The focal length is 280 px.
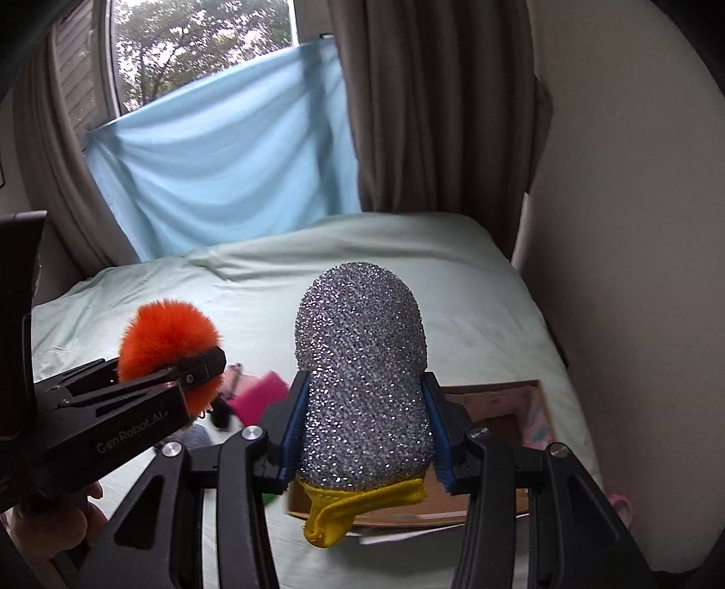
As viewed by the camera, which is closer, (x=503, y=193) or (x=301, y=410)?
(x=301, y=410)

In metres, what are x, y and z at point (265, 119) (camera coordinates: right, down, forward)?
(-0.298, -0.573, 0.669)

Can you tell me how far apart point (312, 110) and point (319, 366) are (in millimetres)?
838

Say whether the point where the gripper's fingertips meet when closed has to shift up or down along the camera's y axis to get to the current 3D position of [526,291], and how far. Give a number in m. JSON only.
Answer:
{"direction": "up", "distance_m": 0.070}

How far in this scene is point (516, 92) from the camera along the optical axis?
0.450 m

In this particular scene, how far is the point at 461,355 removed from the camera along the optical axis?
0.411m

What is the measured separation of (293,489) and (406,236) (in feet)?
1.789

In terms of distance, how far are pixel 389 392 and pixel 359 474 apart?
3.1cm

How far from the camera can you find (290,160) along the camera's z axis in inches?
30.40

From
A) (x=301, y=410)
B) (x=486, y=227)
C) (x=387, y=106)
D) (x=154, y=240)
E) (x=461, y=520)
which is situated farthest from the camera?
(x=154, y=240)

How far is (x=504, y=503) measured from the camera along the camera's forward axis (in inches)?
1.82

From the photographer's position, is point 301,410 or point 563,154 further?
point 563,154

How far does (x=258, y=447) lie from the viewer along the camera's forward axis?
0.069m

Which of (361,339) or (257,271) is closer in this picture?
(361,339)

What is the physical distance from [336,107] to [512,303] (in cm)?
70.3

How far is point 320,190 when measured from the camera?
2.804ft

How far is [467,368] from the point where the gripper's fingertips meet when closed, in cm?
31.2

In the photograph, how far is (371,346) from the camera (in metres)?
0.105

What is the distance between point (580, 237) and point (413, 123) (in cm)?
47.0

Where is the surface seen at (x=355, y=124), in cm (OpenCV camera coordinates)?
(-1.9, -44.2, 57.0)

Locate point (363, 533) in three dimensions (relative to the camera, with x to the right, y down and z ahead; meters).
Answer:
(0.000, 0.214, 0.201)

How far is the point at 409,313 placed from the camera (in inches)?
4.80

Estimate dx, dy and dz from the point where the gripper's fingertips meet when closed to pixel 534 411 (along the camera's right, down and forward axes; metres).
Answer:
(0.205, 0.089, 0.146)

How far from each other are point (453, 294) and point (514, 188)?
0.416 m

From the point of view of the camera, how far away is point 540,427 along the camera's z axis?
252mm

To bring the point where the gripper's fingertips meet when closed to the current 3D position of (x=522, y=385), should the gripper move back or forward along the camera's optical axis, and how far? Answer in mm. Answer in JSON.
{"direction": "forward", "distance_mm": 151}

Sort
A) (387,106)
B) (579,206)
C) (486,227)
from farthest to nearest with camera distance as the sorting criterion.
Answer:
(486,227) > (387,106) > (579,206)
